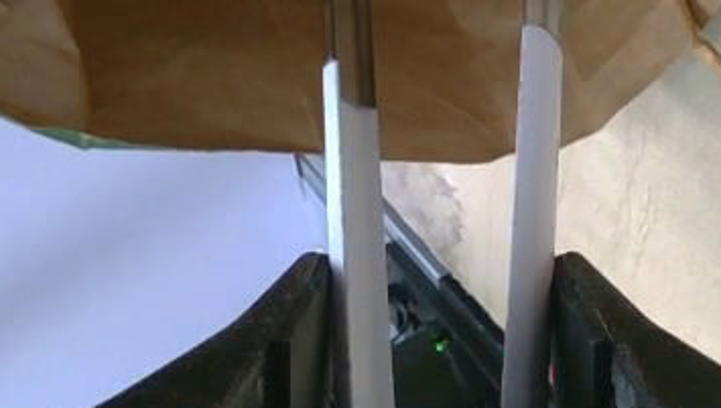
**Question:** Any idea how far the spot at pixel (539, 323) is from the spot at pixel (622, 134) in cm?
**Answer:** 16cm.

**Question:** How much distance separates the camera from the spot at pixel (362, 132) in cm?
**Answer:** 13cm.

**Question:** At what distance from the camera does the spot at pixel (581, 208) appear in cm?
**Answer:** 31cm.

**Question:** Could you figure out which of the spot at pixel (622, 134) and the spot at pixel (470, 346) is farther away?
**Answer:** The spot at pixel (470, 346).

